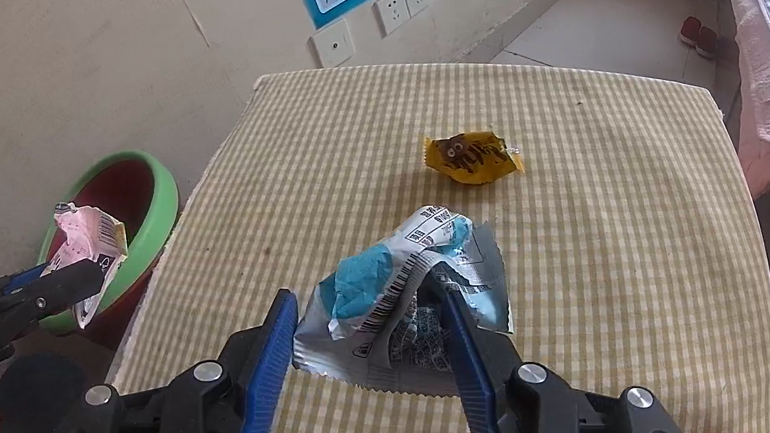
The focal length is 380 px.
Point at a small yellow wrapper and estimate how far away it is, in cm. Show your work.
Position in the image: (469, 160)
Opposite edges: (470, 132), (477, 185)
Apparent size = sqrt((477 - 470)^2 + (185 - 132)^2) = 53 px
Real size ≈ 4.1 cm
Distance = focal length * real size / apparent size = 380 * 4.1 / 53 = 29.4 cm
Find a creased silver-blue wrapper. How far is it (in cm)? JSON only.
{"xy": [405, 286], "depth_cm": 11.0}
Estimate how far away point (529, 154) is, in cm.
29.4
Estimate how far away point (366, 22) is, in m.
0.73
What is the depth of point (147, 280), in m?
0.32
